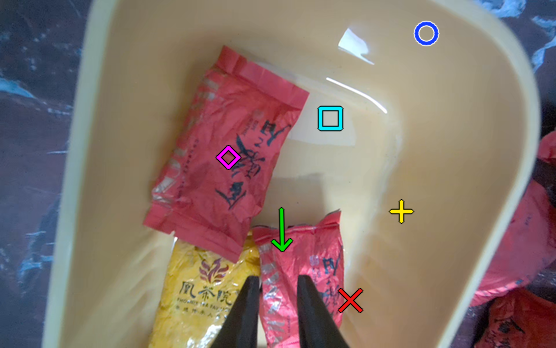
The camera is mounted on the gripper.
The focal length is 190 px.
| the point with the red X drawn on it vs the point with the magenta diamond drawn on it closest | the point with the magenta diamond drawn on it |
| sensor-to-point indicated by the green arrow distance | 4 in |
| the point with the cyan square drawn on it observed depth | 5 in |
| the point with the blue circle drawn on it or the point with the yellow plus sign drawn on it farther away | the point with the yellow plus sign drawn on it |
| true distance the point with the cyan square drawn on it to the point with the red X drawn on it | 5 in |
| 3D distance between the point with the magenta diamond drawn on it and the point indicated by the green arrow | 2 in |
